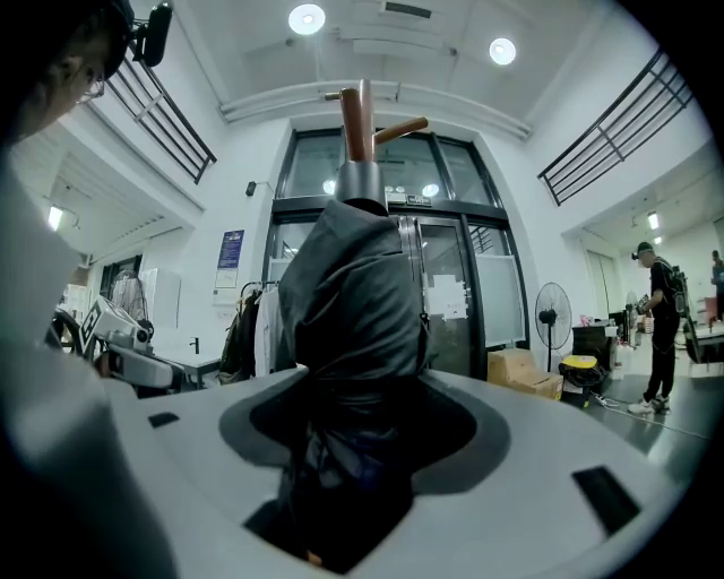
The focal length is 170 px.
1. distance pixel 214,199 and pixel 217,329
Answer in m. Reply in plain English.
That's roughly 1.67 m.
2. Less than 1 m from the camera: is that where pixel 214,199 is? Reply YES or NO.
NO.
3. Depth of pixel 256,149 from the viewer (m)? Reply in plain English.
Looks like 1.84 m.
